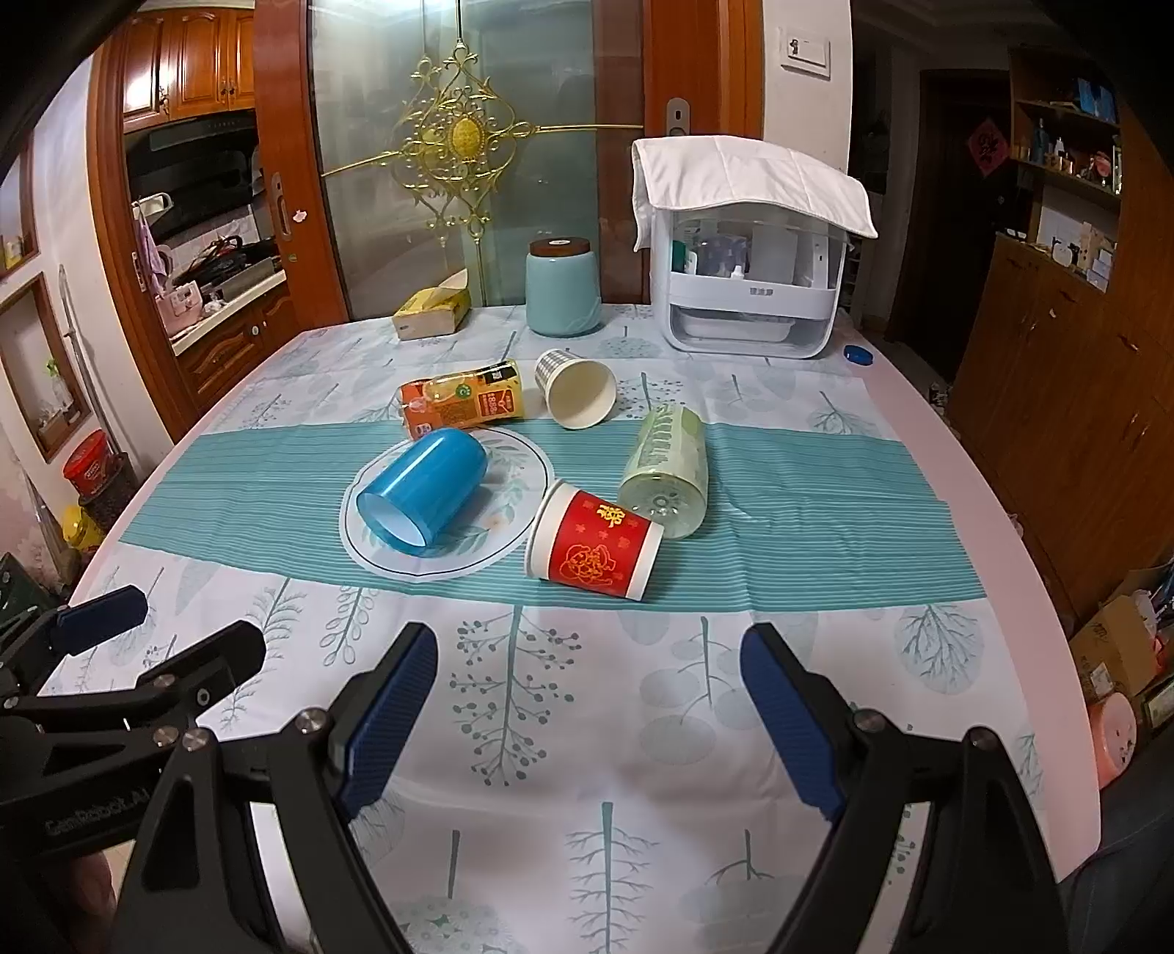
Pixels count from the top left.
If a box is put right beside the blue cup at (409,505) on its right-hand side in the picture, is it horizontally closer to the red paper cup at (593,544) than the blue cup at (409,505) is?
yes
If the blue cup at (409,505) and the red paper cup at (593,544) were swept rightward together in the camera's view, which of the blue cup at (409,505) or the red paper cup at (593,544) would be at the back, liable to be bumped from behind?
the blue cup
